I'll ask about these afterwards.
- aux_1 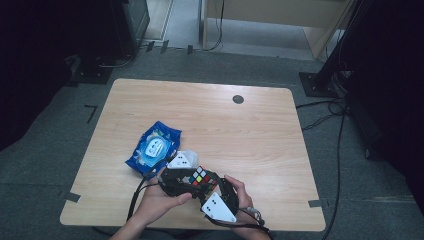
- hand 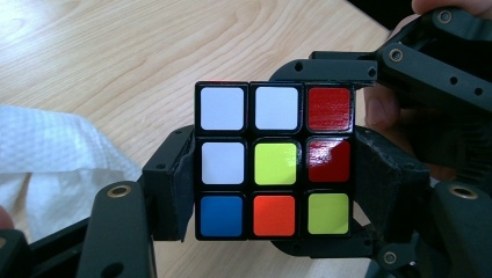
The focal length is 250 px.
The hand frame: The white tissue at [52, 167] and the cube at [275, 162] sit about 12.7 cm from each other.
